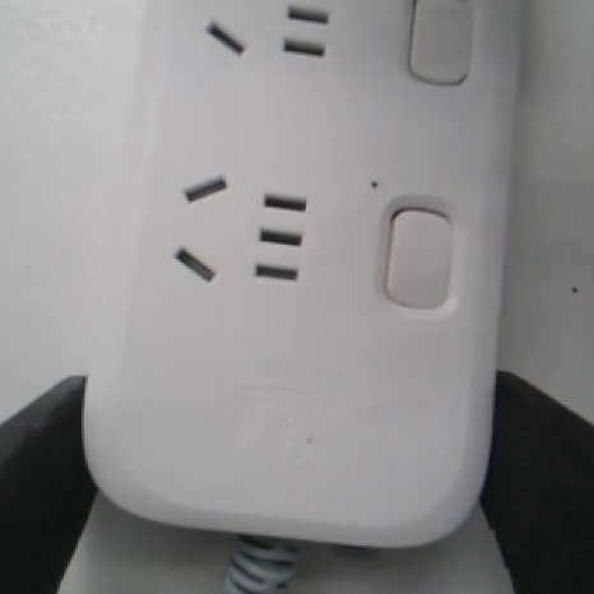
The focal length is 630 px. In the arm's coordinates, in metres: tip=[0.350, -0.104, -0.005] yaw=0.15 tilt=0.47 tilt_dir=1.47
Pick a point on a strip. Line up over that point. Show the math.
Strip: at (298, 384)
Going straight down, the gripper lands at: (291, 444)
Gap right in the picture ≈ -0.001 m
Gap up in the picture ≈ 0.012 m
Picture right, in the arm's axes = (cos(yaw), sin(yaw)) = (cos(0.15), sin(0.15)) = (0.989, 0.149)
Picture up, in the arm's axes = (-sin(yaw), cos(yaw)) = (-0.149, 0.989)
Move = gap right × picture right + gap up × picture up = -0.001 × (0.989, 0.149) + 0.012 × (-0.149, 0.989) = (-0.003, 0.012) m
Target = tip + move = (0.350, -0.104) + (-0.003, 0.012) = (0.347, -0.092) m
Distance to move = √((-0.003)² + 0.012²) = 0.012 m
Lined up to begin with (within 0.02 m)? 0.012 < 0.02, so yes
